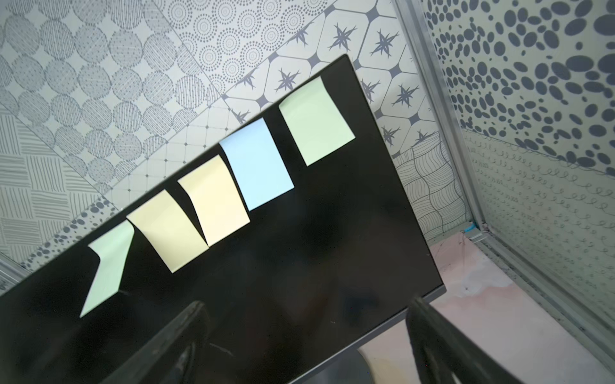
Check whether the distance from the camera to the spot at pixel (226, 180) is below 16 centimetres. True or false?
false
